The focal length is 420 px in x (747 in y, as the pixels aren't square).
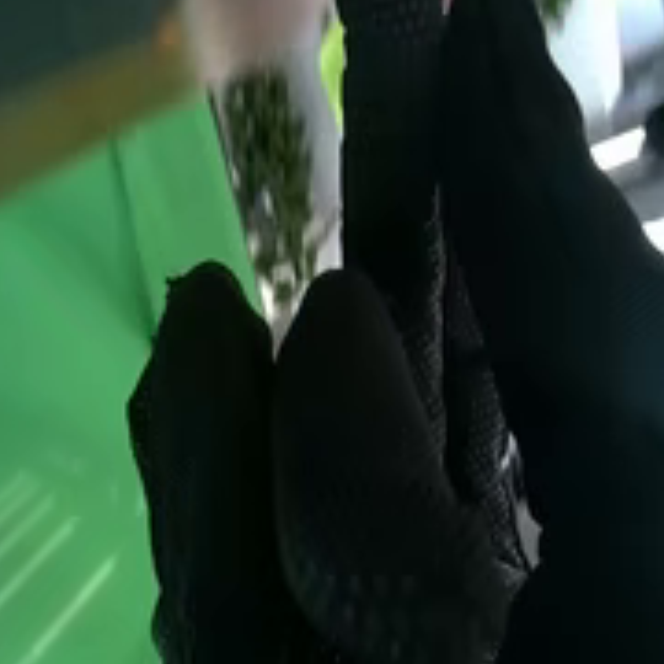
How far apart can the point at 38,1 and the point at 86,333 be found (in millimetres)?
1064

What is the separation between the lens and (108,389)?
3.708 feet

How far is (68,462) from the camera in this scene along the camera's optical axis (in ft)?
3.433

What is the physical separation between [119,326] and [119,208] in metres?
0.196

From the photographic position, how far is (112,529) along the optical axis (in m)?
1.108

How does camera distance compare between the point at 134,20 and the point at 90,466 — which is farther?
the point at 90,466

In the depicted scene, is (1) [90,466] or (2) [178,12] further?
(1) [90,466]

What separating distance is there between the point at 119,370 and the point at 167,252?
0.254 metres

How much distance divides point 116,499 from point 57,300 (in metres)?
0.336

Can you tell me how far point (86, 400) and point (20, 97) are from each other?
3.306 ft

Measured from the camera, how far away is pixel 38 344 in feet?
3.354

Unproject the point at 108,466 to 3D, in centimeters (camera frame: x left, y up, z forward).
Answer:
(61.1, -20.8, 111.3)

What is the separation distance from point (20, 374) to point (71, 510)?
0.229 metres

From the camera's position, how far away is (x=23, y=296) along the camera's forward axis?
1.007m

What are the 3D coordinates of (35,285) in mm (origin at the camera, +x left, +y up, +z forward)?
(757, 66, 1027)

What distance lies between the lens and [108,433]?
112.1 cm

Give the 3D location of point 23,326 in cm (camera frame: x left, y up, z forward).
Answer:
(76.7, 0.8, 100.3)

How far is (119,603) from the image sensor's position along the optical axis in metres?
1.107

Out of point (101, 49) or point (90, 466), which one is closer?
point (101, 49)

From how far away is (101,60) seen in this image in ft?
0.845

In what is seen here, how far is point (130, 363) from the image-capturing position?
117.8 centimetres
